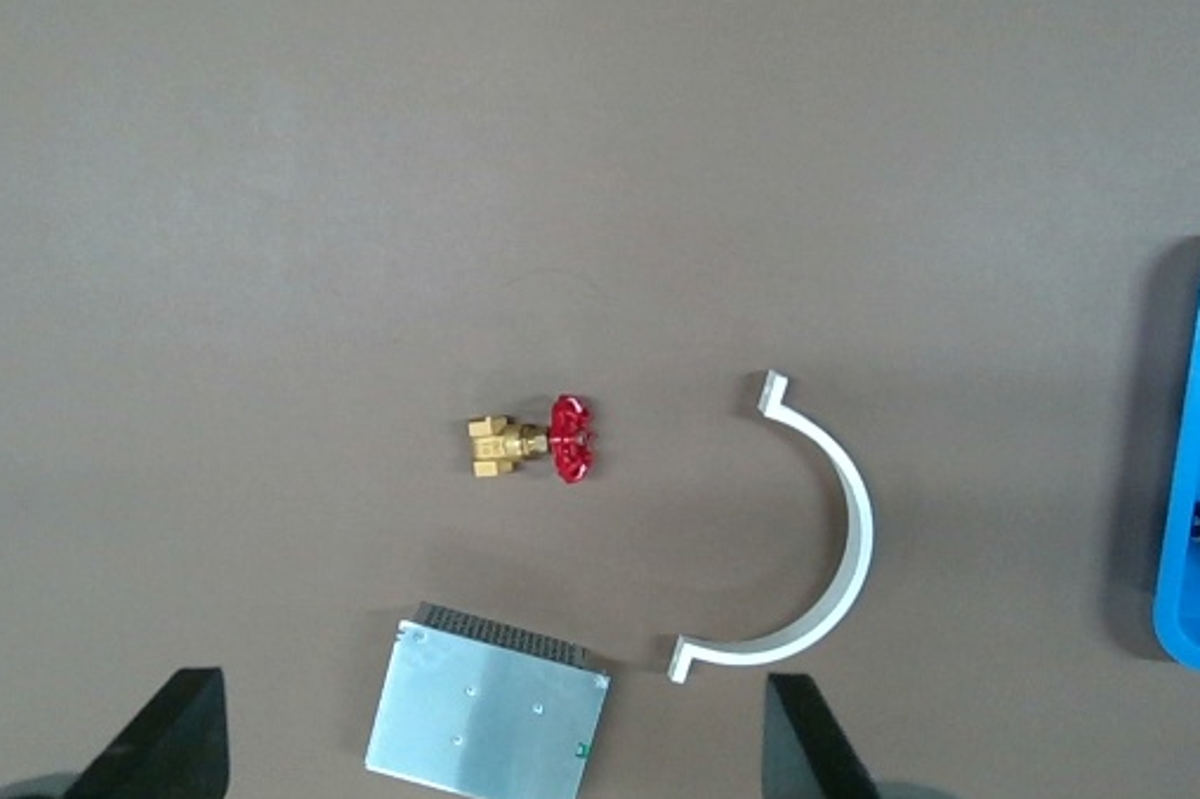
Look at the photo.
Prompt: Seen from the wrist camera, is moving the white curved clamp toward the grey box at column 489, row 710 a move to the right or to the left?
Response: Left

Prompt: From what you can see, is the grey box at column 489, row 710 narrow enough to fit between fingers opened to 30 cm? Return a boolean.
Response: True

